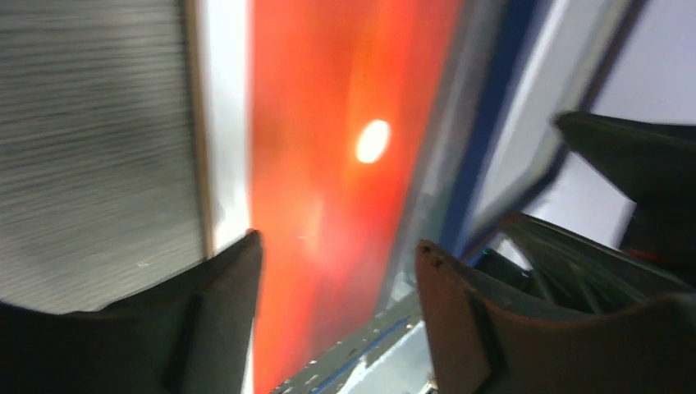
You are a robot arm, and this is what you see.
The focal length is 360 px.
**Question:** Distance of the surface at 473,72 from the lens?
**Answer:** 0.247 m.

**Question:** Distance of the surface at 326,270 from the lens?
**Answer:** 0.244 m.

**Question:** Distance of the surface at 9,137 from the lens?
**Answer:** 0.097 m.

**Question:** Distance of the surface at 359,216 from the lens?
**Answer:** 0.240 m.

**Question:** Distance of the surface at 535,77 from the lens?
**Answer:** 0.338 m.

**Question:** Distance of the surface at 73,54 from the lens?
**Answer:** 0.097 m.

